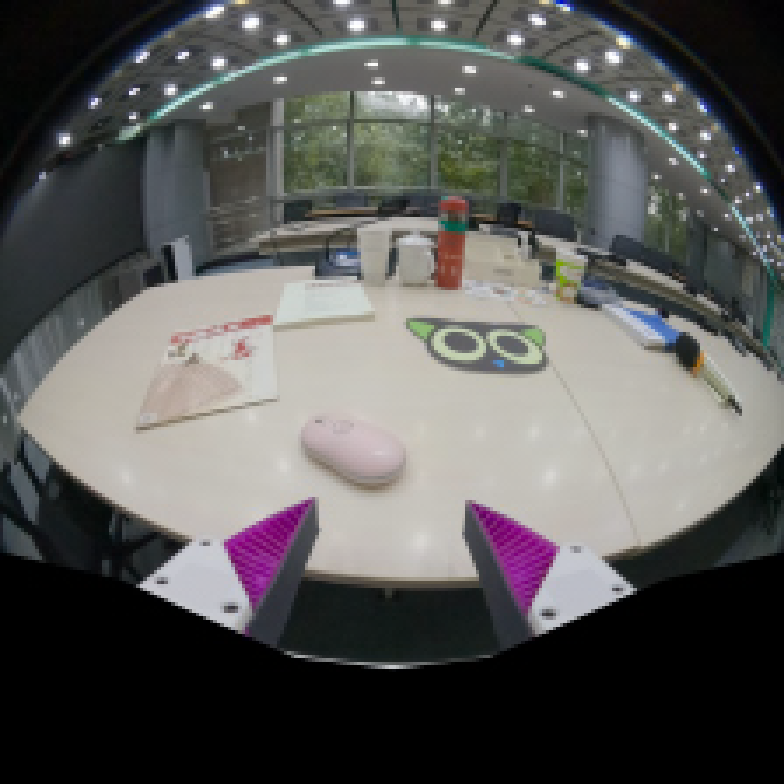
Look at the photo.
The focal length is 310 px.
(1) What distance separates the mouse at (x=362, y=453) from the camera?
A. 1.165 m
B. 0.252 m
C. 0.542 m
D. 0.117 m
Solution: B. 0.252 m
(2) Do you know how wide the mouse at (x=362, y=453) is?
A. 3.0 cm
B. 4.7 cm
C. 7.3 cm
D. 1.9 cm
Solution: B. 4.7 cm
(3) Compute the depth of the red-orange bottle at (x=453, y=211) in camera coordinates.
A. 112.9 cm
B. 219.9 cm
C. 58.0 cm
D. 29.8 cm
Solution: C. 58.0 cm
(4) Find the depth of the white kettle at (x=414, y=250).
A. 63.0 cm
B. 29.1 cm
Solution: A. 63.0 cm
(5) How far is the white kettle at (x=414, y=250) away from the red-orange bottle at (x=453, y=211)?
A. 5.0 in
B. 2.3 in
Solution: A. 5.0 in
